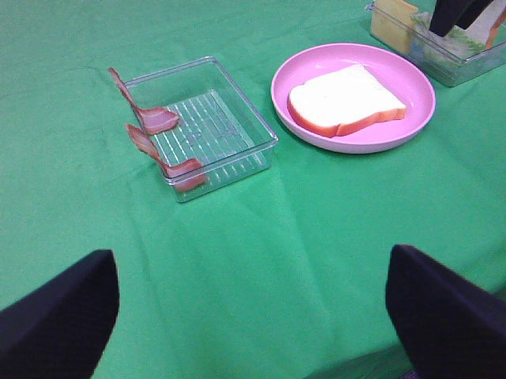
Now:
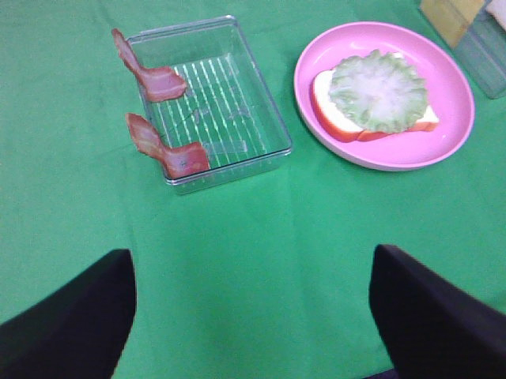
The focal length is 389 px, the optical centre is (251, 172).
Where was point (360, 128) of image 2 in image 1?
[337, 122]
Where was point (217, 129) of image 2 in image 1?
[209, 146]
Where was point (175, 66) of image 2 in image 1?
[167, 106]
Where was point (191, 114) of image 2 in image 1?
[185, 139]
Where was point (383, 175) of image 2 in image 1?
[366, 160]
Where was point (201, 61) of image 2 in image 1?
[189, 99]
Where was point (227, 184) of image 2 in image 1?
[224, 188]
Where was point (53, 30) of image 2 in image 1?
[59, 96]
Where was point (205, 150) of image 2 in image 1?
[200, 163]
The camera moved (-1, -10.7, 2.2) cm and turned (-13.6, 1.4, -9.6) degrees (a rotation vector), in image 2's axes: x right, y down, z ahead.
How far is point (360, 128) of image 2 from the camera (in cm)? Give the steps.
In image 1: (337, 122)
Lens distortion: small
Corrected for the turn = (337, 122) rotated by (13.6, -1.4, 9.6) degrees = (347, 40)
Disparity in y = 40 - 128 = -88 px
Pixels from centre = 40 - 172 = -132 px
Depth = (focal length * move down - pixels from centre * move ahead) / disparity = (389 * (-10.7) - (-132) * 2.2) / (-88) = (-4162.3 - (-290.4)) / (-88) = -3871.9 / (-88) = 44.0 cm
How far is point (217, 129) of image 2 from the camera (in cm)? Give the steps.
In image 1: (209, 146)
Lens distortion: small
Corrected for the turn = (209, 146) rotated by (13.6, -1.4, 9.6) degrees = (210, 42)
Disparity in y = 42 - 129 = -87 px
Pixels from centre = 42 - 172 = -130 px
Depth = (focal length * move down - pixels from centre * move ahead) / disparity = (389 * (-10.7) - (-130) * 2.2) / (-87) = (-4162.3 - (-286)) / (-87) = -3876.3 / (-87) = 44.6 cm
